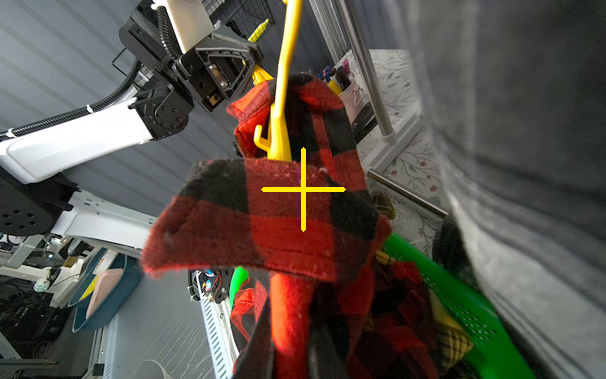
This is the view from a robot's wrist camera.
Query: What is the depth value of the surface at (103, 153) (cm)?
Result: 31.9 centimetres
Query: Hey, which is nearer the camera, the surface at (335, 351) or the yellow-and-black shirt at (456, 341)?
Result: The surface at (335, 351)
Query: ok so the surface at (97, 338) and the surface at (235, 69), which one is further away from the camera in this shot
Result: The surface at (97, 338)
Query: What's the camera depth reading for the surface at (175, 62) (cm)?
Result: 23.8 centimetres
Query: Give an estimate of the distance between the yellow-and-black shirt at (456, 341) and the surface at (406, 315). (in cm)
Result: 5.4 centimetres
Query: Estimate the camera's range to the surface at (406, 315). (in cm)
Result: 23.5 centimetres
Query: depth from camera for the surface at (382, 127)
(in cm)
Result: 41.2 centimetres
